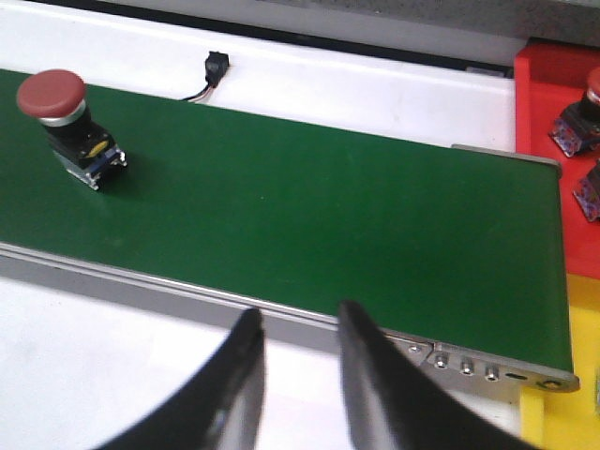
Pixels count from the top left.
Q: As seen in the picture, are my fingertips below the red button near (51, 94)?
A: Yes.
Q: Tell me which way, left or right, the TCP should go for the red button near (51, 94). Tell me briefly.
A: Left, judging by the image.
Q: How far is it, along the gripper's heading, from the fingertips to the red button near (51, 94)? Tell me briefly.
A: Something like 7.1 in.
